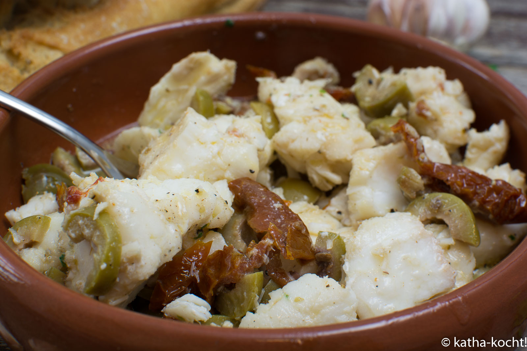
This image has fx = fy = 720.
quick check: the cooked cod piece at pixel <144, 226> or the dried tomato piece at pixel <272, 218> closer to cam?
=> the cooked cod piece
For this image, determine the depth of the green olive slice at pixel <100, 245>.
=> 16.8 centimetres
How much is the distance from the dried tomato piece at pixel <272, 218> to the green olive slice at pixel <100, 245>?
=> 5.3 centimetres
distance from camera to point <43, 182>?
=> 22.5 centimetres
